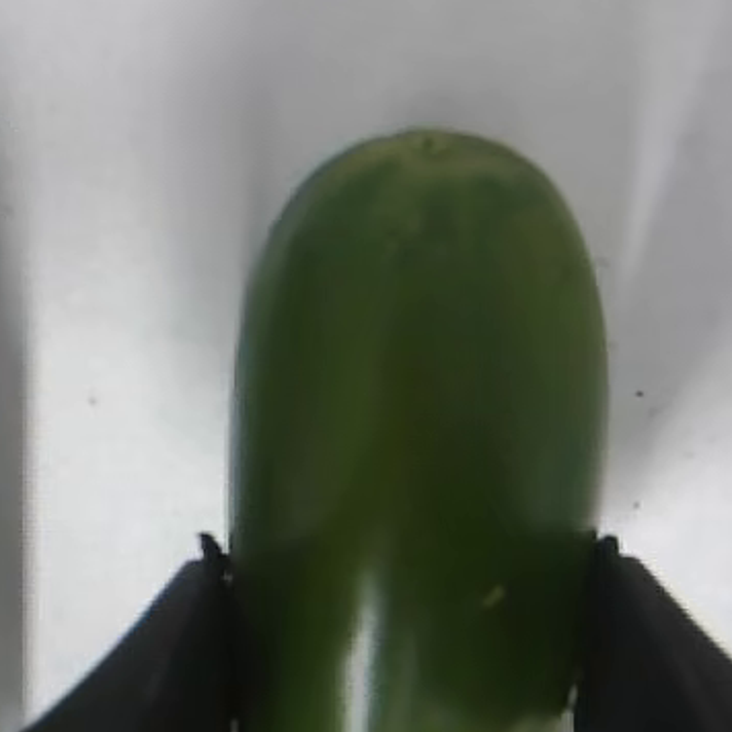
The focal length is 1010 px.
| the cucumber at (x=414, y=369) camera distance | 0.101m. |
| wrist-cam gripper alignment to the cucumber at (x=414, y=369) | Right: 0.001m; up: 0.036m. |
